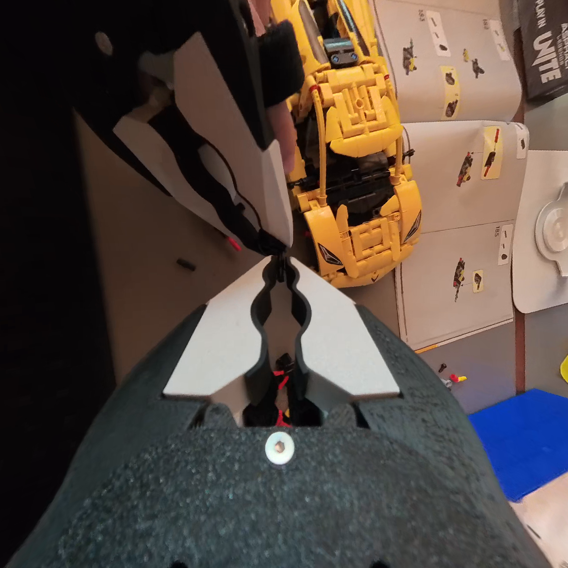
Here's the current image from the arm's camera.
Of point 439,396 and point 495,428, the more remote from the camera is point 495,428.
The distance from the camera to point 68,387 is 17.7 centimeters.
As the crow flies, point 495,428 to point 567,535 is 10.1 centimeters.
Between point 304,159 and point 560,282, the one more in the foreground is point 304,159.
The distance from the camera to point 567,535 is 24.7 centimeters.
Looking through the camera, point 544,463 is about 23.1 centimeters away.
